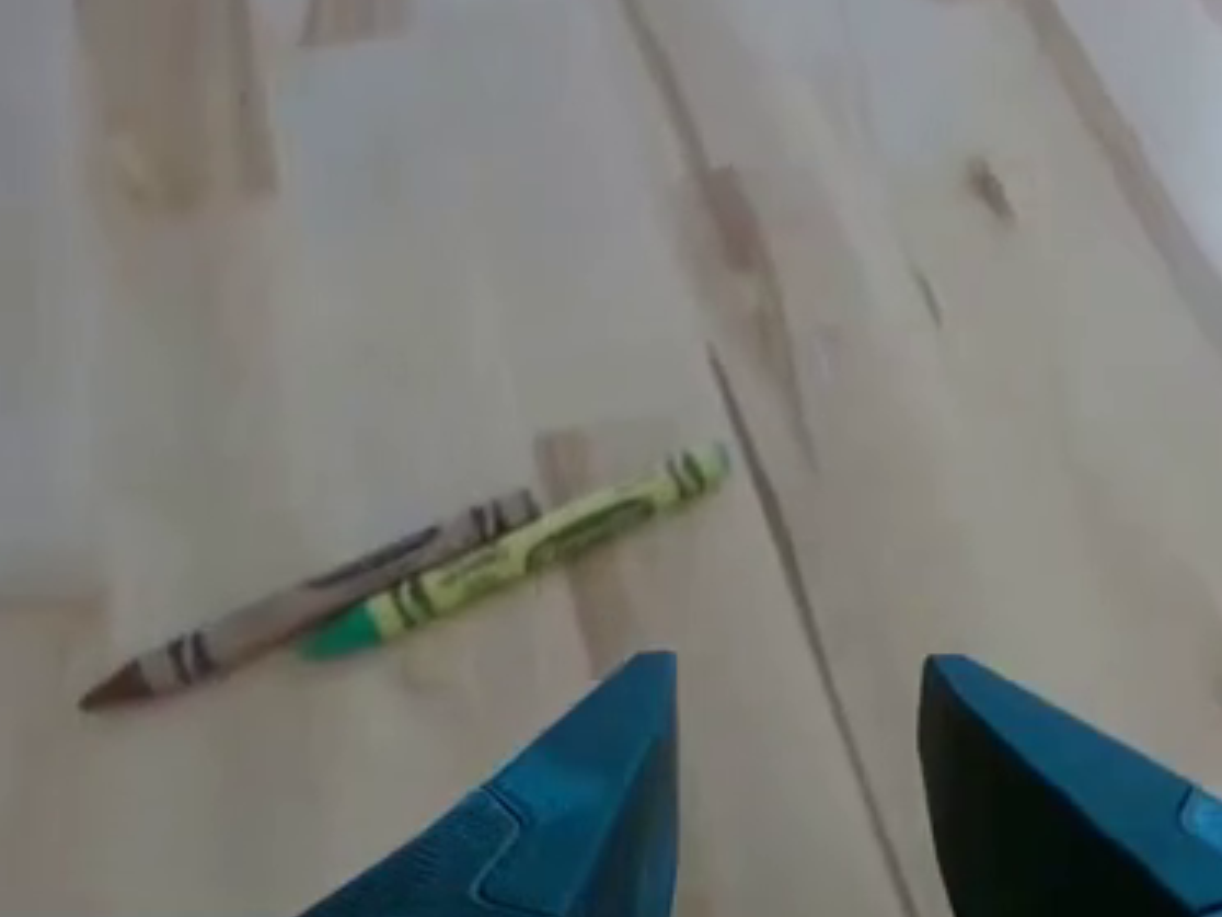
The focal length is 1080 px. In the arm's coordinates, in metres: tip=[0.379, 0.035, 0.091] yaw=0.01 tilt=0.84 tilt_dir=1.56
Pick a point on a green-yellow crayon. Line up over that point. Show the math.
Green-yellow crayon: pixel (527, 553)
Spot straight below the gripper: (772, 885)
Gap right in the picture ~ -0.049 m
Gap up in the picture ~ 0.063 m
Picture right, in the arm's axes = (cos(yaw), sin(yaw)) = (cos(0.01), sin(0.01)) = (1.000, 0.010)
Picture up, in the arm's axes = (-sin(yaw), cos(yaw)) = (-0.010, 1.000)
Move = gap right * picture right + gap up * picture up = -0.049 * (1.000, 0.010) + 0.063 * (-0.010, 1.000) = (-0.050, 0.063) m
Goal = tip + move = (0.379, 0.035) + (-0.050, 0.063) = (0.329, 0.098) m
Distance to move = sqrt((-0.050)**2 + 0.063**2) = 0.080 m
Lined up before moving (within 0.02 m)? 0.080 >= 0.02, so no
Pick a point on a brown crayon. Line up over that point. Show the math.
Brown crayon: pixel (264, 629)
Spot straight below the gripper: (772, 885)
Gap right in the picture ~ -0.099 m
Gap up in the picture ~ 0.045 m
Picture right, in the arm's axes = (cos(yaw), sin(yaw)) = (cos(0.01), sin(0.01)) = (1.000, 0.010)
Picture up, in the arm's axes = (-sin(yaw), cos(yaw)) = (-0.010, 1.000)
Move = gap right * picture right + gap up * picture up = -0.099 * (1.000, 0.010) + 0.045 * (-0.010, 1.000) = (-0.099, 0.044) m
Goal = tip + move = (0.379, 0.035) + (-0.099, 0.044) = (0.280, 0.079) m
Distance to move = sqrt((-0.099)**2 + 0.044**2) = 0.108 m
Lined up before moving (within 0.02 m)? 0.108 >= 0.02, so no
